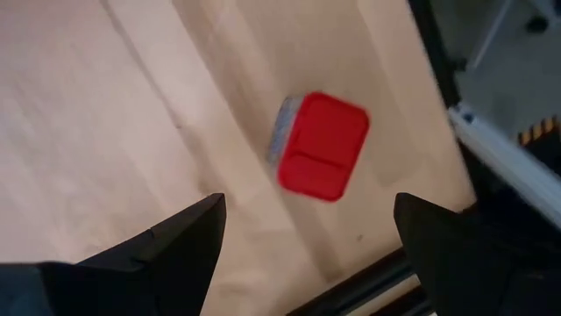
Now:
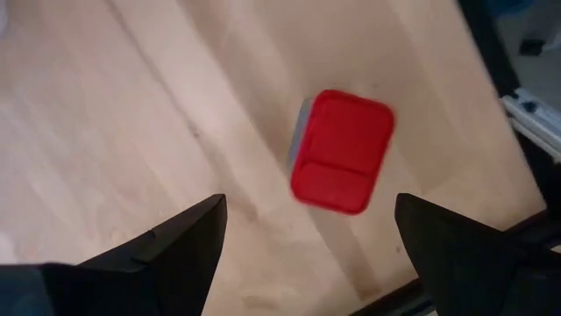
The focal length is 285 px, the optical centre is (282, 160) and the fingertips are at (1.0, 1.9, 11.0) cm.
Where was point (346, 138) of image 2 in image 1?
[329, 135]
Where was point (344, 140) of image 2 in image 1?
[328, 136]
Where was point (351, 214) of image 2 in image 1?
[327, 202]
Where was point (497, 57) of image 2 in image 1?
[444, 71]
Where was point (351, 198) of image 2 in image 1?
[330, 188]
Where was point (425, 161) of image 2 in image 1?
[386, 160]
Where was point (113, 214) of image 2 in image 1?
[85, 204]
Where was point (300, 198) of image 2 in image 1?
[286, 187]
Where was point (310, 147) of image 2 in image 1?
[297, 141]
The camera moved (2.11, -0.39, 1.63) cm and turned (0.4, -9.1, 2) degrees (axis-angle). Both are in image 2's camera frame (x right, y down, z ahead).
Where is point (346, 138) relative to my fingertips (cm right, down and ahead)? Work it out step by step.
Same point in image 1: (329, 135)
Lens distortion: small
Corrected for the turn = (329, 135) rotated by (-0.4, 9.1, -2) degrees = (376, 134)
Shift in x = 376 - 346 = 30 px
Pixels from centre = 376 - 282 = 94 px
Depth = (focal length * move right - pixels from centre * move ahead) / shift = (285 * 2.11 - 94 * 1.63) / 30 = (601.35 - 153.22) / 30 = 448.13 / 30 = 14.9 cm
Right of the camera = (x - centre x) * depth / focal length = (346 - 282) * 14.9 / 285 = 3.3 cm
Down from the camera = (y - centre y) * depth / focal length = (138 - 160) * 14.9 / 285 = -1.2 cm
Offset = (right, down, depth) - fingertips = (3.3, -1.2, 14.9) - (1.0, 1.9, 11.0) = (2.3, -3.1, 3.9) cm
Between the fingers? no
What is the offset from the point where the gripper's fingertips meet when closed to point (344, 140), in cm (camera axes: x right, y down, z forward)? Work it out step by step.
Same point in image 1: (328, 136)
Lens distortion: small
Corrected for the turn = (328, 136) rotated by (-0.4, 9.1, -2) degrees = (375, 135)
Shift in x = 375 - 344 = 31 px
Pixels from centre = 375 - 282 = 93 px
Depth = (focal length * move right - pixels from centre * move ahead) / shift = (285 * 2.11 - 93 * 1.63) / 31 = (601.35 - 151.59) / 31 = 449.76 / 31 = 14.5 cm
Right of the camera = (x - centre x) * depth / focal length = (344 - 282) * 14.5 / 285 = 3.2 cm
Down from the camera = (y - centre y) * depth / focal length = (140 - 160) * 14.5 / 285 = -1.0 cm
Offset = (right, down, depth) - fingertips = (3.2, -1.0, 14.5) - (1.0, 1.9, 11.0) = (2.2, -2.9, 3.5) cm
Between the fingers? no
